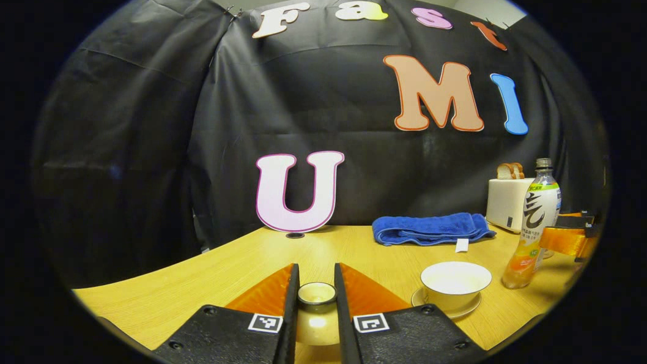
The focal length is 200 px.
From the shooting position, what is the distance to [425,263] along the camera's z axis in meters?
0.35

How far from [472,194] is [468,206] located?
2.34 inches

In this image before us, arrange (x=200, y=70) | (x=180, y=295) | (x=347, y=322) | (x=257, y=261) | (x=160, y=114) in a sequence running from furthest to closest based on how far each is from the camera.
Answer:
(x=200, y=70)
(x=160, y=114)
(x=257, y=261)
(x=180, y=295)
(x=347, y=322)

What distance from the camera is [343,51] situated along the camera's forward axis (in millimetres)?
671

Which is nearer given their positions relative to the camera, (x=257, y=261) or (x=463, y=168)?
(x=257, y=261)

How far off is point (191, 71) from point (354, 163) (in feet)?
3.10

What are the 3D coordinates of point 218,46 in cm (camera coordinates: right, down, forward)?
(-62.4, -90.9, 76.5)

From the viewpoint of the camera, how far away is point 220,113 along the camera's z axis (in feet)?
2.46

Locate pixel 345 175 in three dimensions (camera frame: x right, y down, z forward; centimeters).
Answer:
(8.4, -2.9, 74.9)

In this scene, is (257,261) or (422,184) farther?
(422,184)

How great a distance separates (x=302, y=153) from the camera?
784mm

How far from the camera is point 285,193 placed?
2.634 feet

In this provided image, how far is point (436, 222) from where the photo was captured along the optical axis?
22.21 inches

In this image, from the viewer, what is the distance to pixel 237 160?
2.492ft

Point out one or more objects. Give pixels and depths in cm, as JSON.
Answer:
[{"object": "wooden table", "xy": [232, 272], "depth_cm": 32.0}, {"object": "teacup lid", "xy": [317, 315], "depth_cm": 8.7}]

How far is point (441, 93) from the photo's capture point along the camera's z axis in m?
0.59

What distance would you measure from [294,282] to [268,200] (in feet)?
2.16

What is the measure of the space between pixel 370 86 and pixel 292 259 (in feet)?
2.38
